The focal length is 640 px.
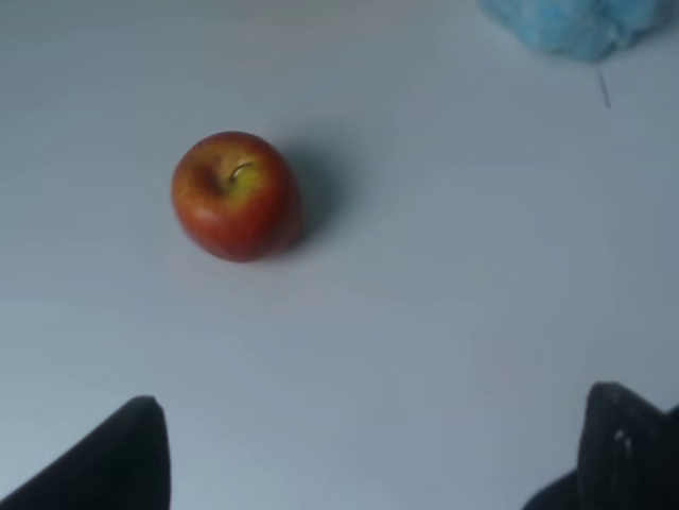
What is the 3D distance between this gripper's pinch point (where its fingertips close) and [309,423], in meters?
0.289

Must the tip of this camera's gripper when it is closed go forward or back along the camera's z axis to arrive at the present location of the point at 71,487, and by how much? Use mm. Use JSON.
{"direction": "back", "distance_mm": 34}

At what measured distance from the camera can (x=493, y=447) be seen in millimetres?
401

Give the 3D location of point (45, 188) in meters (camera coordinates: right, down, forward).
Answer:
(-0.209, -0.049, 0.452)

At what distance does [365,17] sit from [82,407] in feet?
1.131

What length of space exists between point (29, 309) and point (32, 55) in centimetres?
19.6

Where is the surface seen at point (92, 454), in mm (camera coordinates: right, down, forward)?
(-38, 29, 98)

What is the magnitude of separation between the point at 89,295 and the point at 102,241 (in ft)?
0.126

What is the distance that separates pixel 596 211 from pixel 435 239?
0.116 meters

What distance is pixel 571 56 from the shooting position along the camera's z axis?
49.0 centimetres

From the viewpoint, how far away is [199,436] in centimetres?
39.8

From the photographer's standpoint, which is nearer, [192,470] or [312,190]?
[192,470]

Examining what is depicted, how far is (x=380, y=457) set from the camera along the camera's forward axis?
0.398 metres

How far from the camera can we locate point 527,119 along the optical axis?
1.560ft

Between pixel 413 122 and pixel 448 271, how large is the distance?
0.116 m

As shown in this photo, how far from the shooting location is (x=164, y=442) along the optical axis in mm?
123

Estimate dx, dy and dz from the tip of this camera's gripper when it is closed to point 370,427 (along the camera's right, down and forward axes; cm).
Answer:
(1.2, 7.5, 27.9)

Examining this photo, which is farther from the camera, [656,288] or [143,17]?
[143,17]

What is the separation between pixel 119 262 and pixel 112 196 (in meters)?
0.050

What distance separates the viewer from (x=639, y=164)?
0.467m

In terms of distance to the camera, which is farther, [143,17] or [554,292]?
[143,17]

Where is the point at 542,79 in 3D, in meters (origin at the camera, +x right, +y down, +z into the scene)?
(0.148, -0.135, 0.487)

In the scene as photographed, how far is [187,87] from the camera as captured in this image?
1.569 feet

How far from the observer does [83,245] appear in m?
0.438

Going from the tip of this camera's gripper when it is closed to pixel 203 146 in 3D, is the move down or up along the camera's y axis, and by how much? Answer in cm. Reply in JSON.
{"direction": "up", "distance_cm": 9.8}
